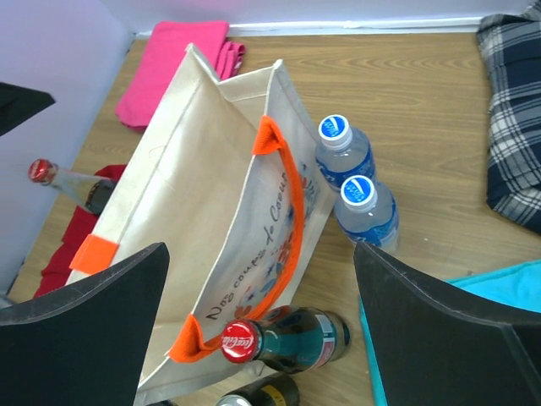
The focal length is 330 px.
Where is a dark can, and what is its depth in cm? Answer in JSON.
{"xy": [276, 389], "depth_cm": 39.0}
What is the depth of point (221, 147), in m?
0.448
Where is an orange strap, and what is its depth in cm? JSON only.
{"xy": [190, 347], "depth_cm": 26.8}
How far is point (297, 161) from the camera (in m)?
0.385
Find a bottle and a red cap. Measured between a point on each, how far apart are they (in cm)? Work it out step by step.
Bottle: pixel (344, 156), depth: about 34.8 cm
Red cap: pixel (241, 333), depth: about 21.6 cm
Gap in the image plane: about 16.5 cm
Depth gap = 34.8 - 21.6 = 13.2 cm
Total distance = sqrt(gap in the image plane^2 + depth gap^2) = sqrt(16.5^2 + 13.2^2) = 21.1 cm
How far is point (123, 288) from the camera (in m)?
0.105
